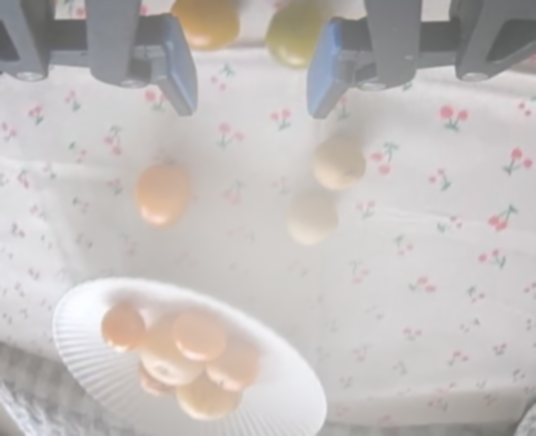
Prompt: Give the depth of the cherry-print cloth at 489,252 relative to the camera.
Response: ~25.1 centimetres

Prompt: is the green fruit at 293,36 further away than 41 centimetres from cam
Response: no

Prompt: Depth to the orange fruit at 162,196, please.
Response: ~24.9 centimetres

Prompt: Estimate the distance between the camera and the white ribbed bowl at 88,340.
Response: ~34.1 centimetres

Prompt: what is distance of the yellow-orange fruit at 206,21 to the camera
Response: ~18.9 centimetres

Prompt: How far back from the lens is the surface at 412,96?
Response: ~20.9 centimetres

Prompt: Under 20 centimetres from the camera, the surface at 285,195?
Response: no

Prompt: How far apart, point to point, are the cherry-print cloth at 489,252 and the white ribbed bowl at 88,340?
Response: ~29.5 centimetres

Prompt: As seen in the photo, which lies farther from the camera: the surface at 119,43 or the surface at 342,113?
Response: the surface at 342,113

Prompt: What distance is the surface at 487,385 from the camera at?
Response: ~31.4 centimetres

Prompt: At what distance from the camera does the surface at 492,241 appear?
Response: ~24.6 centimetres

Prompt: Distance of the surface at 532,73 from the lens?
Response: ~18.6 centimetres

